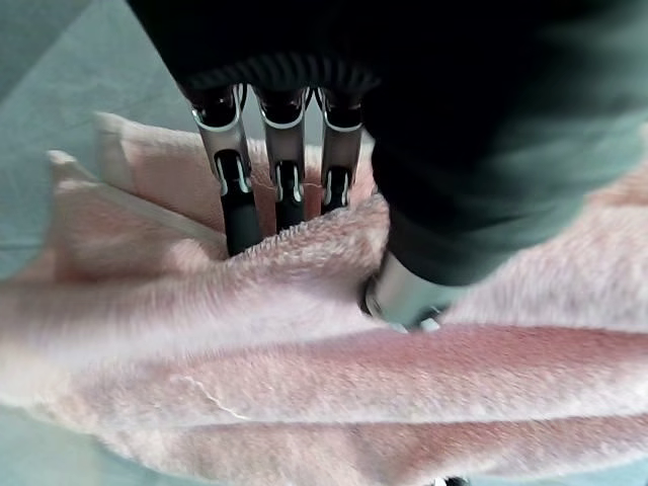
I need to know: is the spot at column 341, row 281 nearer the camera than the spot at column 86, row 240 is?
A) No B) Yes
B)
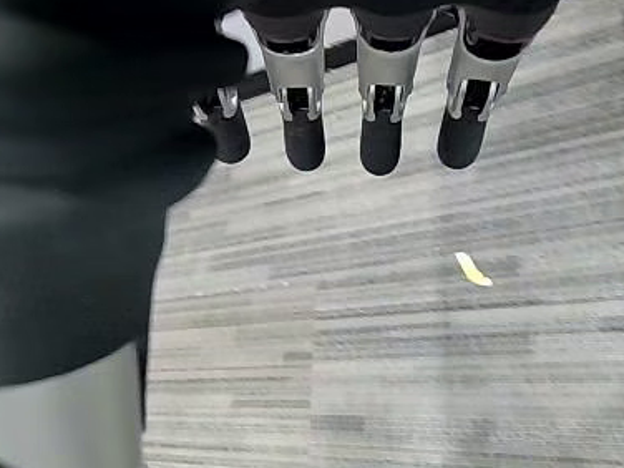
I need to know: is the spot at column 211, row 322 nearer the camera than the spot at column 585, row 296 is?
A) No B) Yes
A)
